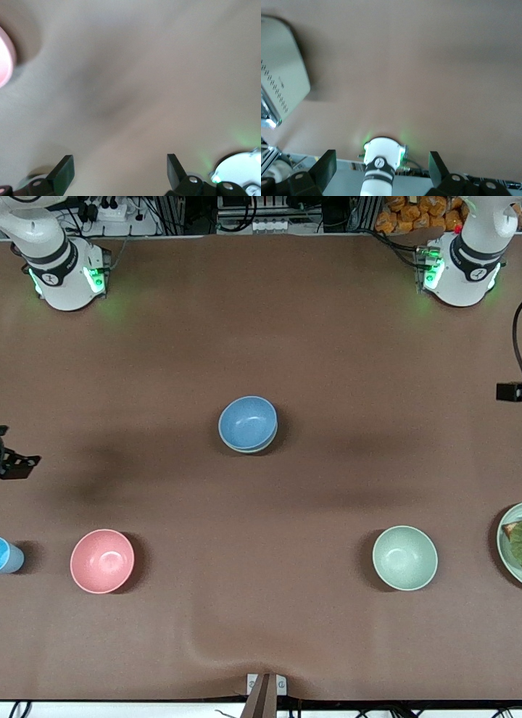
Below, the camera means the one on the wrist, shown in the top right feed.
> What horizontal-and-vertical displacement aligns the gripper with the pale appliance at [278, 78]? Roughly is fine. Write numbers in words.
left twenty-eight centimetres, then up ten centimetres
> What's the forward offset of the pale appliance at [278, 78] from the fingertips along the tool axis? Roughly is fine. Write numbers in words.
twenty-four centimetres
